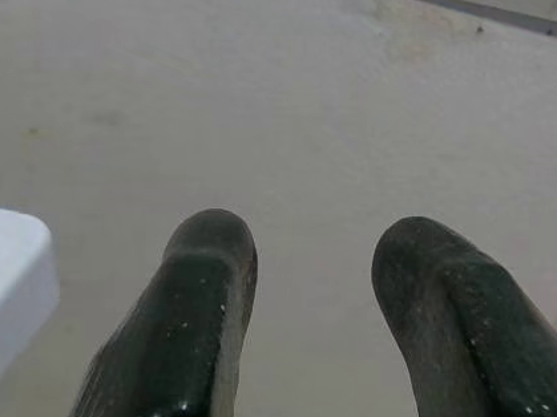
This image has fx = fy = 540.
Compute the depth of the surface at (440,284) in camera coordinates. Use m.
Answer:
0.077 meters
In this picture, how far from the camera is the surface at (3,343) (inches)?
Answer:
9.8 inches
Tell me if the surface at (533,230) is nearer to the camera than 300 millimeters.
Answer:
No
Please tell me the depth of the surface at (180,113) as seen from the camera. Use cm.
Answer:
46.8 centimeters
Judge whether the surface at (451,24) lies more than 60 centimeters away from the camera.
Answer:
No
